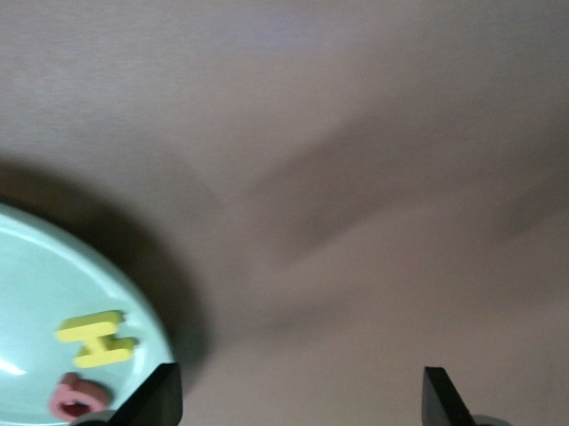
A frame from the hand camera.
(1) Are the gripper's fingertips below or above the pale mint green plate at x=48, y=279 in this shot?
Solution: Below
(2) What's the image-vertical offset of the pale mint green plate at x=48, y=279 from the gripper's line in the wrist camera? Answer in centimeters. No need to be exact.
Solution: Up by 3 centimeters
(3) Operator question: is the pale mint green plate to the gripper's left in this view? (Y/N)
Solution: Y
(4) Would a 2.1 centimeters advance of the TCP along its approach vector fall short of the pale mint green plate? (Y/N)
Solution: Y
